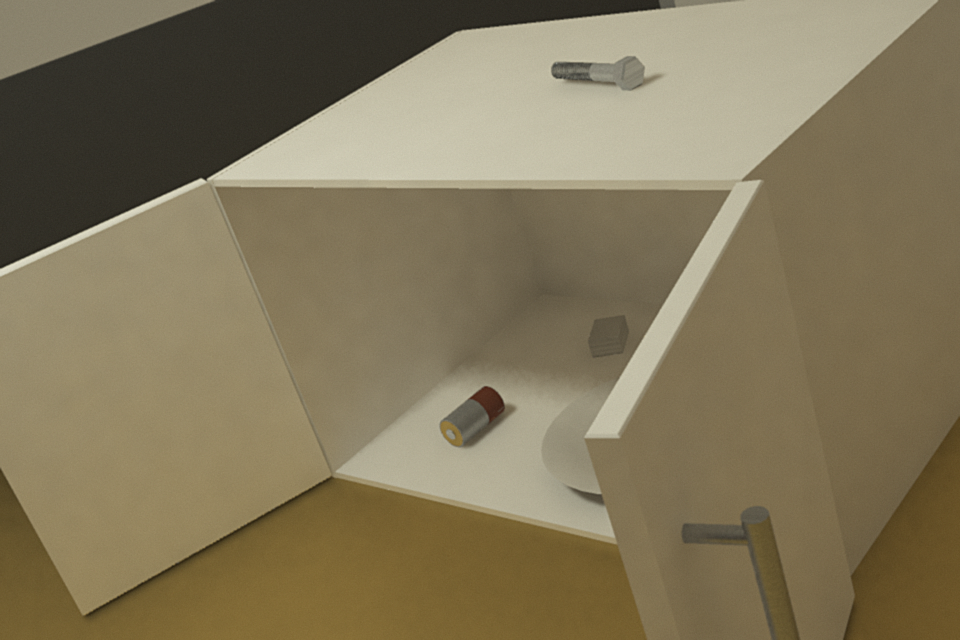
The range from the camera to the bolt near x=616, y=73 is 79 cm.
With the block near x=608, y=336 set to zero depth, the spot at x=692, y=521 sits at -54 cm.
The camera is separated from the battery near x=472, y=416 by 98 cm.
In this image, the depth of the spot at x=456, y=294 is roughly 110 cm.
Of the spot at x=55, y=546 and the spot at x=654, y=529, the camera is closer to the spot at x=654, y=529.
